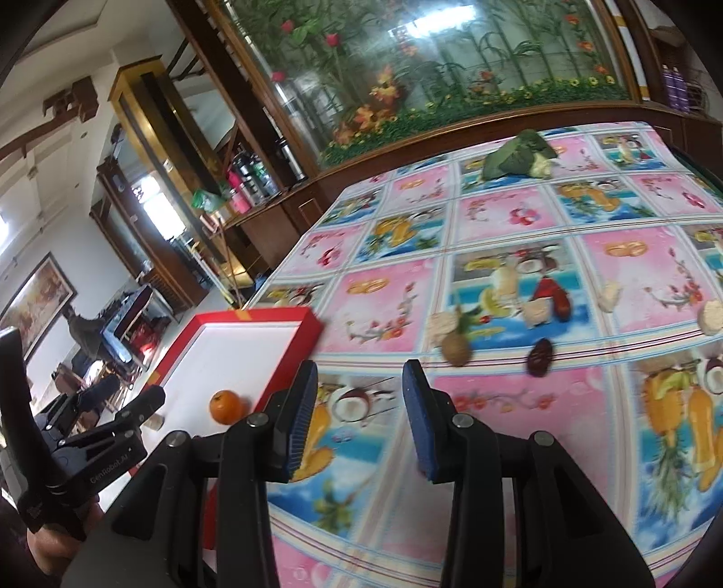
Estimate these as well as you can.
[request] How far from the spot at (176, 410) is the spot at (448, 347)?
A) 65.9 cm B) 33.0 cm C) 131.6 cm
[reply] B
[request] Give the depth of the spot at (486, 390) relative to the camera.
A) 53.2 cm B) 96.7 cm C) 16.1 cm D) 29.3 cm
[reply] C
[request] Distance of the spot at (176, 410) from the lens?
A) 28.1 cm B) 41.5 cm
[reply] A
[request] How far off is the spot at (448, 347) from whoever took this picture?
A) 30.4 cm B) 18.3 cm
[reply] B
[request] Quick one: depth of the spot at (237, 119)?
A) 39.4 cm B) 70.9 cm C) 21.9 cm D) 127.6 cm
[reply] D
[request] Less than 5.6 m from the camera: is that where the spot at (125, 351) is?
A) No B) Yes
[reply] B
